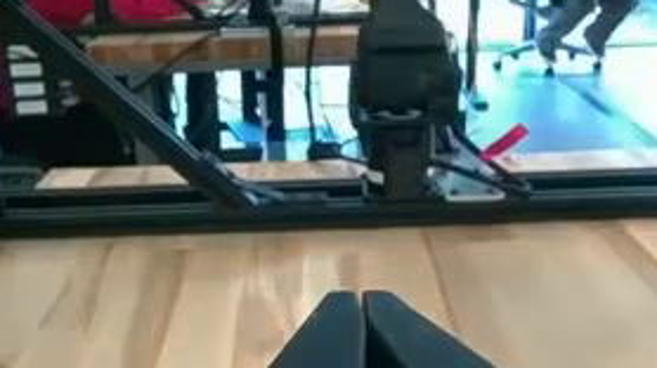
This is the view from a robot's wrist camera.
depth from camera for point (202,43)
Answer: 157.7 cm
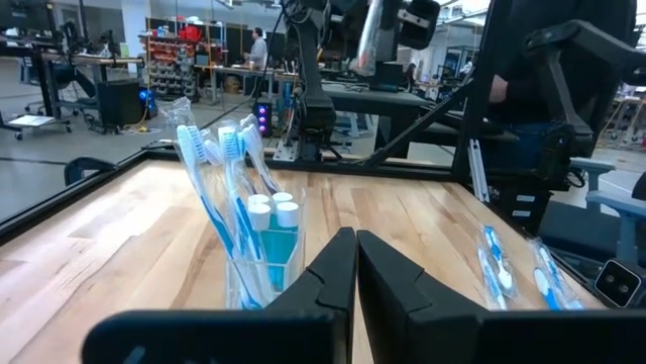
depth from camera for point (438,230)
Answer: 52.4 cm
